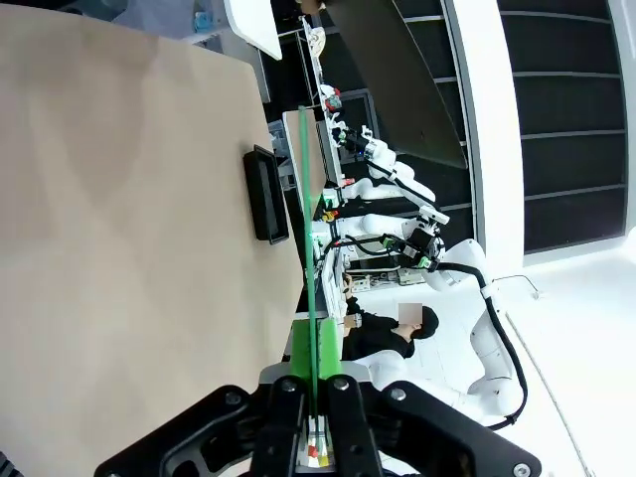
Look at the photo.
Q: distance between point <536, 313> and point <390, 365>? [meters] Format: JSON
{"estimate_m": 3.59}
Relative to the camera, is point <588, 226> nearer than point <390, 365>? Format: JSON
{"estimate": false}
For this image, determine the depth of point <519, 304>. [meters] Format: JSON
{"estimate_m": 3.88}
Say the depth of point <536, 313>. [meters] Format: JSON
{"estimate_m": 3.61}
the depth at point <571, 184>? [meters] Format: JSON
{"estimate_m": 4.02}
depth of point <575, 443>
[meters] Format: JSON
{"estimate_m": 1.94}
